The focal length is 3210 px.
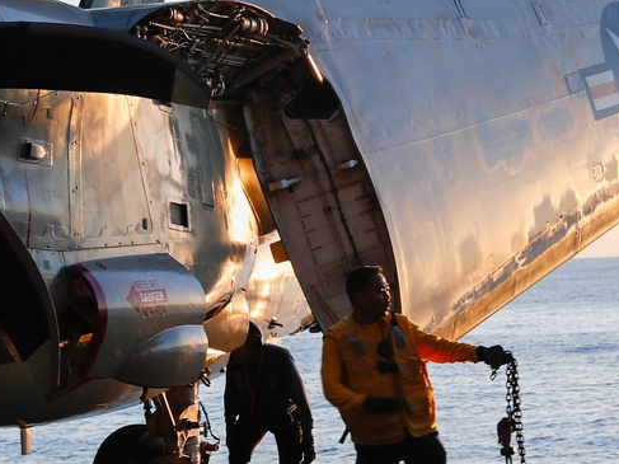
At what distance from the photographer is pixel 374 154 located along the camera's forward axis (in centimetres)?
2663

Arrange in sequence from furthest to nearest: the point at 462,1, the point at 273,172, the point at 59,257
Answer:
the point at 462,1
the point at 273,172
the point at 59,257

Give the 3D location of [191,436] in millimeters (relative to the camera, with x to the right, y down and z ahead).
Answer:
(-935, 1620, 25373)

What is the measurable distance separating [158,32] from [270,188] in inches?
109

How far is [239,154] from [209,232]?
7.89 feet

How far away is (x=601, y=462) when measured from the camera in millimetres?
77298

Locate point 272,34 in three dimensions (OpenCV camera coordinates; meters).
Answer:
(-0.29, -1.54, 25.00)

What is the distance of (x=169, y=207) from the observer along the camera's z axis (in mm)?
24295

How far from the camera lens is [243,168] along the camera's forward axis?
27.7 m

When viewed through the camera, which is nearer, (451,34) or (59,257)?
(59,257)

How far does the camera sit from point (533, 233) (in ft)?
101

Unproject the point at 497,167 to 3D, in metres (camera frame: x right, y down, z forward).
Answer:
(1.76, -0.61, 30.00)

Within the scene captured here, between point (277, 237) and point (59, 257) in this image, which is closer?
point (59, 257)

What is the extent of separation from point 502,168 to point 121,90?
38.2 ft

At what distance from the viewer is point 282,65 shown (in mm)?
25973

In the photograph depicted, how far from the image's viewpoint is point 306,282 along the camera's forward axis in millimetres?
26303

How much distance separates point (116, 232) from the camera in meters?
22.9

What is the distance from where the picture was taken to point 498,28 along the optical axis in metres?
31.9

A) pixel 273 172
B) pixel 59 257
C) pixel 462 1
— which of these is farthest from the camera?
pixel 462 1

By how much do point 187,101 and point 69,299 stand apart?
3.05m

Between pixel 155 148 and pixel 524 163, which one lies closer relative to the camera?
pixel 155 148

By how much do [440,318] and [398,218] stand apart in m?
1.68

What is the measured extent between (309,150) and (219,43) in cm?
210
